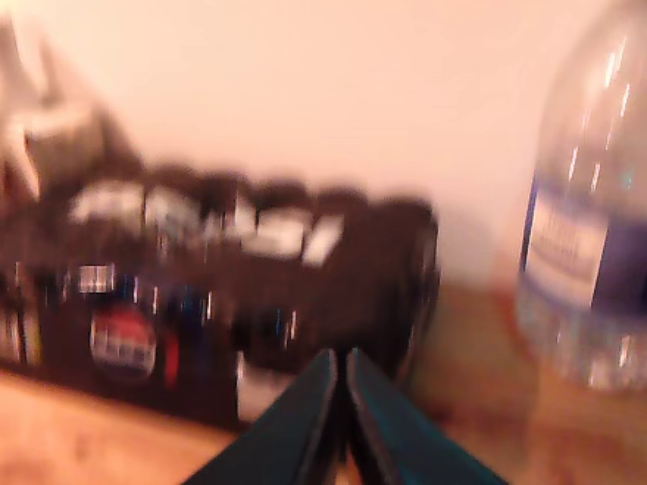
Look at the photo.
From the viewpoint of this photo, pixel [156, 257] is 547 millimeters away.
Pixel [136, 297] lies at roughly 503 millimeters from the camera.
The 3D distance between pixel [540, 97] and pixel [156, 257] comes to 365 millimeters.
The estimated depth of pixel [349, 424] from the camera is 116 millimeters.
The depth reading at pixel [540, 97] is 598 millimeters.
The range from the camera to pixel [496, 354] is 618 millimeters.
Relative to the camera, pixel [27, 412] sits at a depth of 561 millimeters.
